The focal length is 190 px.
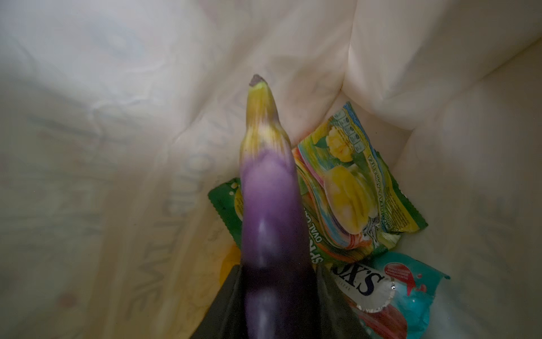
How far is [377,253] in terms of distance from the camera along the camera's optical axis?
6.48 inches

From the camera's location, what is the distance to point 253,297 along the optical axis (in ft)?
0.238

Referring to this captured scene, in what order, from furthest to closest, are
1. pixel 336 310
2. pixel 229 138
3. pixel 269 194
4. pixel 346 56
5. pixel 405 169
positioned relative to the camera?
pixel 405 169, pixel 346 56, pixel 229 138, pixel 269 194, pixel 336 310

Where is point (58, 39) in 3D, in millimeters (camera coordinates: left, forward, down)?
(70, 60, -38)

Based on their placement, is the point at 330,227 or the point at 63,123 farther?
the point at 330,227

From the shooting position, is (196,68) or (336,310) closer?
(336,310)

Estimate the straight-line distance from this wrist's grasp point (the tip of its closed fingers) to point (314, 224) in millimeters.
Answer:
69

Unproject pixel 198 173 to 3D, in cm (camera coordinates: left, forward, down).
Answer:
(6.5, 15.5, 0.5)

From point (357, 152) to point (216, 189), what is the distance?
0.130m

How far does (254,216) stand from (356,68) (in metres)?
0.162

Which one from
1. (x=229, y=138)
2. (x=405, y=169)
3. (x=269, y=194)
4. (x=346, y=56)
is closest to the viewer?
(x=269, y=194)

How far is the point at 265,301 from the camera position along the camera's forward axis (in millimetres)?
71

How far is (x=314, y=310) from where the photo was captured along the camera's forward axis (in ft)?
0.249

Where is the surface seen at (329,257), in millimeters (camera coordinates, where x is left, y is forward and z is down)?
(-42, 157, 70)

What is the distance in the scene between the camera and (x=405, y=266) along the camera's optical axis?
14.3cm

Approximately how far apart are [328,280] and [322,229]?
84mm

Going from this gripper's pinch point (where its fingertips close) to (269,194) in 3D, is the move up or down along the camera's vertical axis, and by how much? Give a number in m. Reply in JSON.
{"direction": "up", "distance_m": 0.039}

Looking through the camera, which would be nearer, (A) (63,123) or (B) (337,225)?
(A) (63,123)

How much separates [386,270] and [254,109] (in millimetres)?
152

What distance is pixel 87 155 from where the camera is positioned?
91 millimetres

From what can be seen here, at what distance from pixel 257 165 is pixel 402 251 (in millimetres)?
153

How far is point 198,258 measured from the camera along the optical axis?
0.191 meters

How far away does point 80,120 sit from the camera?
0.080 meters

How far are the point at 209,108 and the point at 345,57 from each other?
13.1 cm

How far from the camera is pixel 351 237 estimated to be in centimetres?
15.4

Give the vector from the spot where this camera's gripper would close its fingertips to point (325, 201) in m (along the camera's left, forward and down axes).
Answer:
(-0.039, 0.062, -0.024)

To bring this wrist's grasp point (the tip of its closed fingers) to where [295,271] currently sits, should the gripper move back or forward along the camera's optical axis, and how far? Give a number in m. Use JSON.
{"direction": "back", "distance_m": 0.018}
